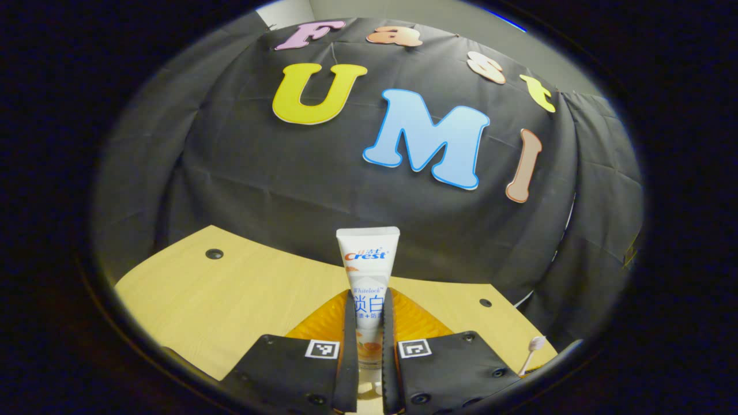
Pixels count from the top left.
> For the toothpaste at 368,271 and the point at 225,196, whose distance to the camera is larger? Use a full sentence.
Between the toothpaste at 368,271 and the point at 225,196, the greater distance from the camera belongs to the point at 225,196.
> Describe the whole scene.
A black gripper holds an upright tube over a light wooden table, seen through a round fisheye view. Behind it, a dark cloth is decorated with large colourful letters.
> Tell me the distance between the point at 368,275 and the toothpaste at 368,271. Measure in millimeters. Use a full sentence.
Going straight from the point at 368,275 to the toothpaste at 368,271 covers 4 mm.
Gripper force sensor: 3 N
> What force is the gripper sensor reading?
The gripper force sensor reads 3 N.
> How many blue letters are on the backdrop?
One blue letter.
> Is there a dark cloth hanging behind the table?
Yes, a dark cloth hangs behind the table.
